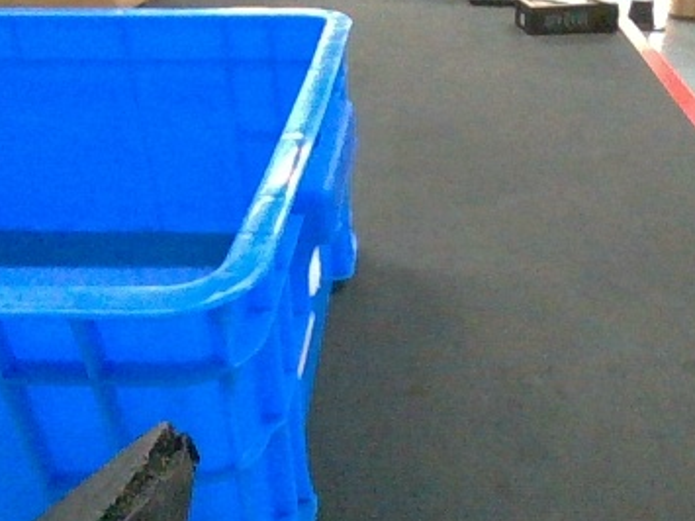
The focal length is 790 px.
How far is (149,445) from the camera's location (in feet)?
0.32

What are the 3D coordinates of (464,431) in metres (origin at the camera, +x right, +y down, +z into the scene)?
(0.063, 0.092, 0.414)

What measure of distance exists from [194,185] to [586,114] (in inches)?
18.85

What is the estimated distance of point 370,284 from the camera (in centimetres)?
54.6

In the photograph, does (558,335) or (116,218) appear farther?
(116,218)

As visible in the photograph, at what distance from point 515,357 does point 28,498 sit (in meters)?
0.28

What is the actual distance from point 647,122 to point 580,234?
0.933 ft

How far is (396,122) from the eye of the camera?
837 mm

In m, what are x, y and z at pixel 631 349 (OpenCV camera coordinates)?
(0.176, 0.055, 0.470)

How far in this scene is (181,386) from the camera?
248 mm

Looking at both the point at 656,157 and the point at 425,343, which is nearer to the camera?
the point at 425,343

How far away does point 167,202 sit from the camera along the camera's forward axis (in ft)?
1.87

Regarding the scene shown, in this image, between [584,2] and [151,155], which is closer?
[151,155]

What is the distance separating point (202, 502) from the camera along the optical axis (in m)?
0.28

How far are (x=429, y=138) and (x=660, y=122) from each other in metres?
0.26

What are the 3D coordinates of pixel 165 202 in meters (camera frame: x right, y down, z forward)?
(-0.127, -0.041, 0.571)

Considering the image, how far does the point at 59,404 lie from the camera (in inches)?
10.15

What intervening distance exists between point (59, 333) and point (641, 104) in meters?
0.78

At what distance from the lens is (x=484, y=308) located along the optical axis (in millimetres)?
516

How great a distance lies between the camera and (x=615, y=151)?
75.0 centimetres

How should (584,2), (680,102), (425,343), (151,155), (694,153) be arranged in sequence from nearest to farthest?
(425,343) < (151,155) < (694,153) < (680,102) < (584,2)

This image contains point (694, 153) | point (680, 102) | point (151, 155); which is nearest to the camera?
point (151, 155)

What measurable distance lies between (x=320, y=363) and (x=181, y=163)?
180 mm
